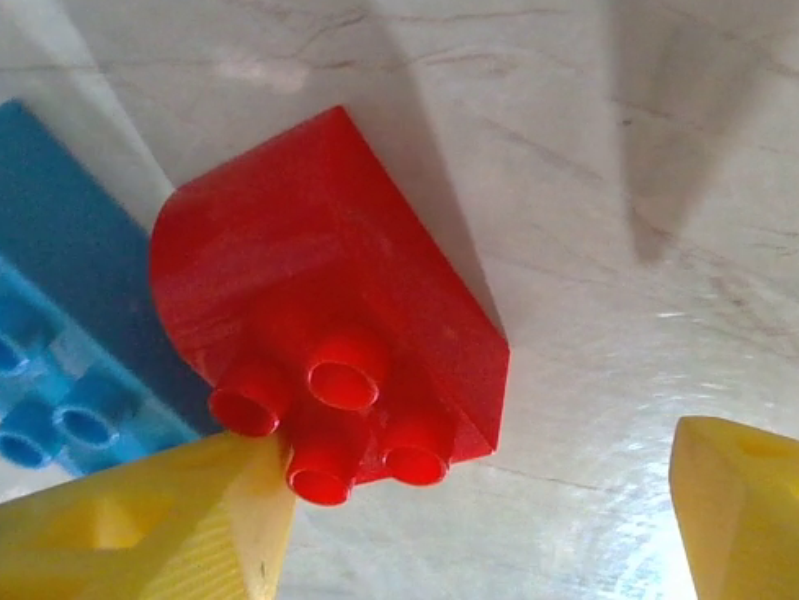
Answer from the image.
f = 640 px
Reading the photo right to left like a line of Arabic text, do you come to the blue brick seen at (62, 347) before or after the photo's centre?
after

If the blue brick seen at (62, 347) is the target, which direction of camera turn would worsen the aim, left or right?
right

